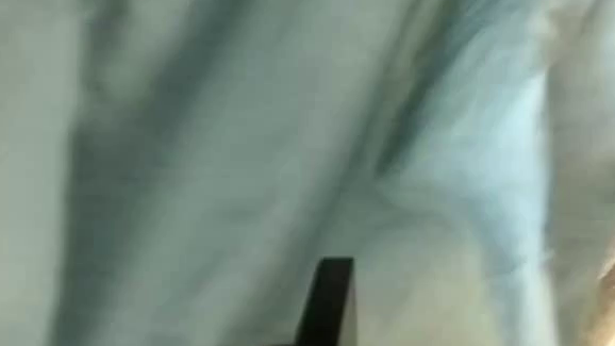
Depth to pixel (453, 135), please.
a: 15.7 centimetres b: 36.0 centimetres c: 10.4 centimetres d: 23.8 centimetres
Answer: d: 23.8 centimetres
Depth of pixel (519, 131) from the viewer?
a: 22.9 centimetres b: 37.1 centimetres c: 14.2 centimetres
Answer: a: 22.9 centimetres
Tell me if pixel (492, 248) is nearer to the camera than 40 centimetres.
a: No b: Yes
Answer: b: Yes
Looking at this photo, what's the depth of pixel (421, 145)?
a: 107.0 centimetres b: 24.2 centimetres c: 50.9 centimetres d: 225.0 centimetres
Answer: b: 24.2 centimetres
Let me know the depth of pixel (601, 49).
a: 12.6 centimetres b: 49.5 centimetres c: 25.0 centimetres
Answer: c: 25.0 centimetres
